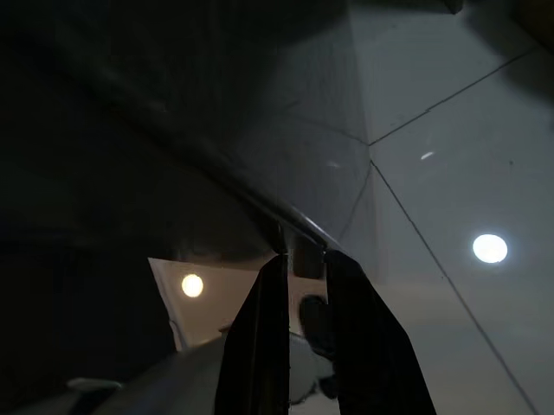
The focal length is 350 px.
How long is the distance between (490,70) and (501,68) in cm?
2.1

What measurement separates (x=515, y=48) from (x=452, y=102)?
0.198 m

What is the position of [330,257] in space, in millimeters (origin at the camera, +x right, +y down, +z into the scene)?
(15, 16, 102)

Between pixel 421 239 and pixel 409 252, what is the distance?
0.034 metres

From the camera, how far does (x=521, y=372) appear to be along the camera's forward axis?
0.599m

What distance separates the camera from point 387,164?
2.421ft

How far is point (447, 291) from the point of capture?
2.131 ft

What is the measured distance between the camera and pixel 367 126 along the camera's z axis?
770 millimetres

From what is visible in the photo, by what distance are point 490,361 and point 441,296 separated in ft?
0.428

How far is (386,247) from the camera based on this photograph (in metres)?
0.701

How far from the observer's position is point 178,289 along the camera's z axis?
79.6cm

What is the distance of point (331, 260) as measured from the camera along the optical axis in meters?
0.100

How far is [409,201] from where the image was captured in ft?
2.332

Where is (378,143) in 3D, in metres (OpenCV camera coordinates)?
(0.218, -0.125, 0.757)

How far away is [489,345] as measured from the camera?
2.028ft

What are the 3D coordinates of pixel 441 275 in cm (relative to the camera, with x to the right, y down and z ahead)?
(30.6, 13.7, 65.3)

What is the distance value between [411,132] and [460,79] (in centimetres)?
16.7

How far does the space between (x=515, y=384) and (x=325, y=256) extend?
27.41 inches
